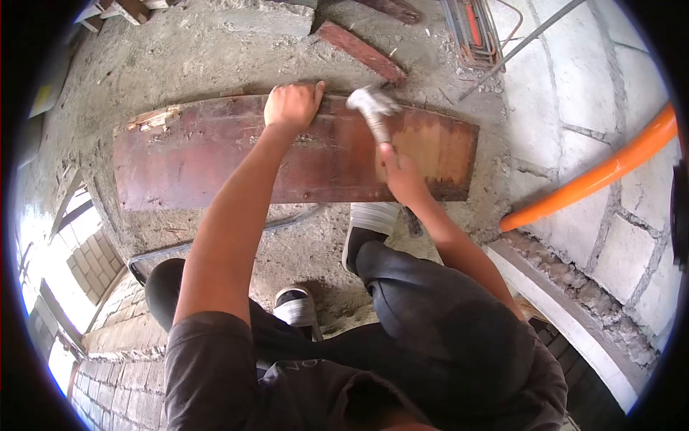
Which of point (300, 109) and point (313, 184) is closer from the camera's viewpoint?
point (300, 109)

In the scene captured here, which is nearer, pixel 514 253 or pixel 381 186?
pixel 381 186

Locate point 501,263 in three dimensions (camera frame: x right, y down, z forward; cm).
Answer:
(53.5, 16.8, 64.1)

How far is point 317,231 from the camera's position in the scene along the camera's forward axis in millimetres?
562

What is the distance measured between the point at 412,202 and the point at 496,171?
1.645 feet

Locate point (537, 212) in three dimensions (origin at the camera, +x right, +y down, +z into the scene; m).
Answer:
(0.677, -0.014, 0.589)

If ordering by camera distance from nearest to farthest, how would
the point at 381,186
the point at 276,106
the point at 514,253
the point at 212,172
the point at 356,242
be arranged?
the point at 276,106 < the point at 212,172 < the point at 381,186 < the point at 356,242 < the point at 514,253

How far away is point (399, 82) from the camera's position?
420 mm

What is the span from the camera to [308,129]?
15.89 inches

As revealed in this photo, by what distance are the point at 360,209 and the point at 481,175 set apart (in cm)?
43.1

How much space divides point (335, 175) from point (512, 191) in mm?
673

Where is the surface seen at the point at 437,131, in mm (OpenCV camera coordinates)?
(206, -202, 470)

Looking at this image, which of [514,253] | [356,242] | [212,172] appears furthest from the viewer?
[514,253]

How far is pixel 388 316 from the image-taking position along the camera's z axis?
0.279 m

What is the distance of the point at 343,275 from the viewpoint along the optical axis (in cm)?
63.5

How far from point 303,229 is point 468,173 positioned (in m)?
0.468

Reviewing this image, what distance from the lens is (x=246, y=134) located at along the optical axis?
0.370 m

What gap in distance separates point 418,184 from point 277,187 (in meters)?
0.270

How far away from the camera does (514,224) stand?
0.691 meters

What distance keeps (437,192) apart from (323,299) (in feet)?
1.526

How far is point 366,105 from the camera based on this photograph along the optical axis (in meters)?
0.323

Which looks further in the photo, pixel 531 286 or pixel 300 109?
pixel 531 286

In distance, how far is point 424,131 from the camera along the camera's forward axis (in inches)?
18.15
